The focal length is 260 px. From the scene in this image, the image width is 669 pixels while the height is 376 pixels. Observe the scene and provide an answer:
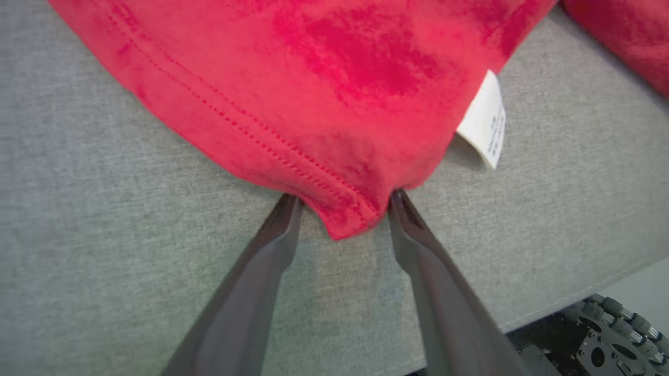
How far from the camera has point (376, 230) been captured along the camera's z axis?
101mm

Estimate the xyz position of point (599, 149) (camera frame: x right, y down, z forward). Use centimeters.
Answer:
(14.1, -1.6, 12.9)

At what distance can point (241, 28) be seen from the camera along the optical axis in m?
0.089

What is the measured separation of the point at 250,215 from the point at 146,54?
0.064 m

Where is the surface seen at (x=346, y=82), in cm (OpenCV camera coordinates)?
(0.5, -3.6, 9.5)

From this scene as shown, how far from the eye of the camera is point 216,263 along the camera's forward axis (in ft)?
0.291

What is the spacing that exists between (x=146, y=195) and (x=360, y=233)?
0.251 ft

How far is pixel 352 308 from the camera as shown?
9.9 cm

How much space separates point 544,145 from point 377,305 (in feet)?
0.361

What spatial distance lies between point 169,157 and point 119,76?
0.032 m

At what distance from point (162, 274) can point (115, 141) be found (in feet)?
0.157

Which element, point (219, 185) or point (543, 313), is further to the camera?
point (543, 313)

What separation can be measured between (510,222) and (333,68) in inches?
4.10

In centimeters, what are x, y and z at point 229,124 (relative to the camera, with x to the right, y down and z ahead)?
(-3.5, -1.9, 8.5)

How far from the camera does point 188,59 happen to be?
8.4 cm

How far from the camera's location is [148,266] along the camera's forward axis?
0.276 ft

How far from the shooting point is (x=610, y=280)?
12.8 cm

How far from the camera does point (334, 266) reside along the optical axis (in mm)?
98

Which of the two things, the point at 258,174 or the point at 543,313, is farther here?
the point at 543,313

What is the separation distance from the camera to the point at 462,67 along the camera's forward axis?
3.68 inches

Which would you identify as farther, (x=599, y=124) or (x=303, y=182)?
(x=599, y=124)
